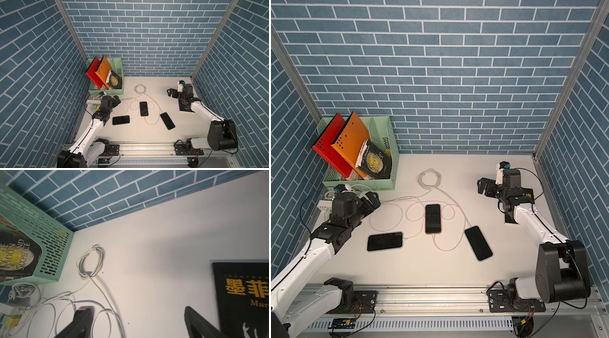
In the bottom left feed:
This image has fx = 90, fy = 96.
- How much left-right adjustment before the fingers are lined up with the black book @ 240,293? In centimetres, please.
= right: 20.0
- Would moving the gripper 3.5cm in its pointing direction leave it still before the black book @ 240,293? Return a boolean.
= True
